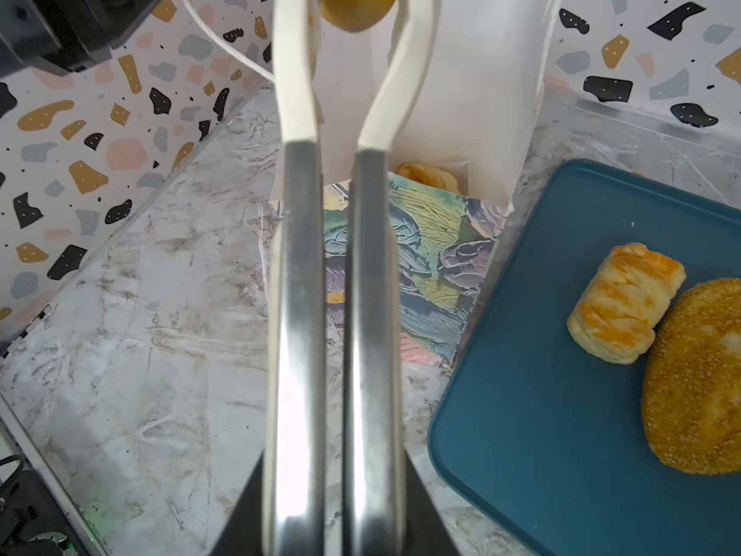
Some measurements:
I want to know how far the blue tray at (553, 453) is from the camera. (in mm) 322 mm.
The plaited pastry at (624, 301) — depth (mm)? 326 mm.
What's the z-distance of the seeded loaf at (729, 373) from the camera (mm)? 280 mm.
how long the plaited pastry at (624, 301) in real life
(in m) 0.110 m.
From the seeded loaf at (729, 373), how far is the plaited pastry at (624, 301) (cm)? 7.8 cm.
